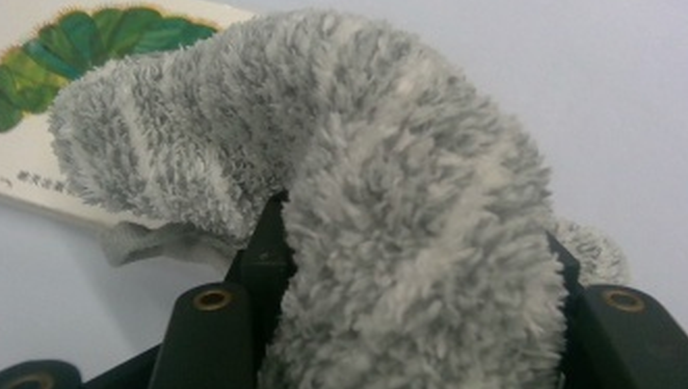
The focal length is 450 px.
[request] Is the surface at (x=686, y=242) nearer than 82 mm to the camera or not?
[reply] No
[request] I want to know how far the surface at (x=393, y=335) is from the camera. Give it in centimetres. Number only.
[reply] 6.1
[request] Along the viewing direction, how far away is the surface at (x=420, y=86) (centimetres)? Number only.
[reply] 7.4
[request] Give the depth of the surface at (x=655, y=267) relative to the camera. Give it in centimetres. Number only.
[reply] 18.9
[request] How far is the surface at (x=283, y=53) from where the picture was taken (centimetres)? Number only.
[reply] 8.1
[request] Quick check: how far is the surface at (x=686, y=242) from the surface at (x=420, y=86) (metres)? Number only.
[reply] 0.187
